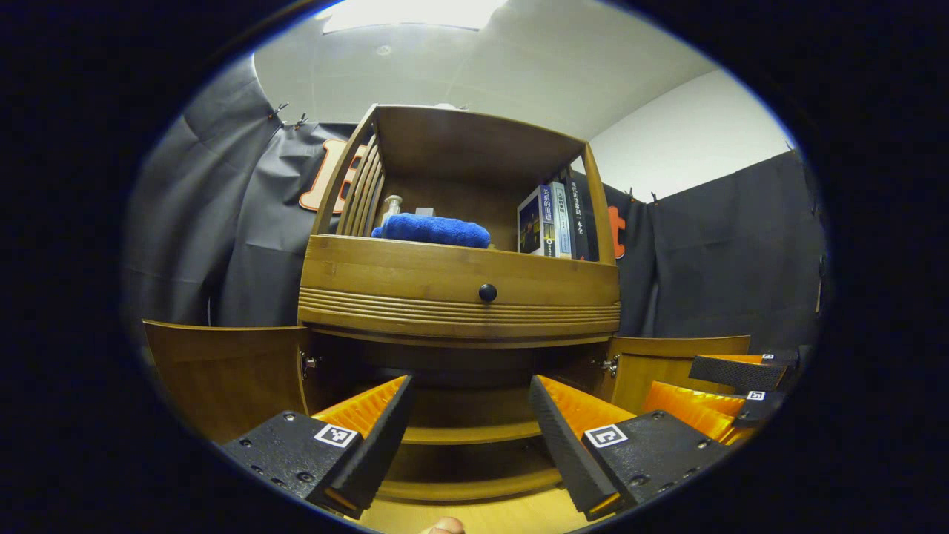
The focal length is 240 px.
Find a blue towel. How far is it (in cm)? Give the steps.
Location: (433, 229)
Edges: (383, 224), (490, 235)
Apparent span = √((490 - 383)² + (235 - 224)²) = 108 px
Real span ≈ 17.4 cm
Depth = focal length × real span / apparent span = 240 × 17.4 / 108 = 38.7 cm
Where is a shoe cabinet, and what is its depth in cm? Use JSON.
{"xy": [460, 297], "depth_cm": 32.1}
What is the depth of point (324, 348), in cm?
33.6
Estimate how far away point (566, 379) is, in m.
0.482
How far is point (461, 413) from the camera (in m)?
0.415
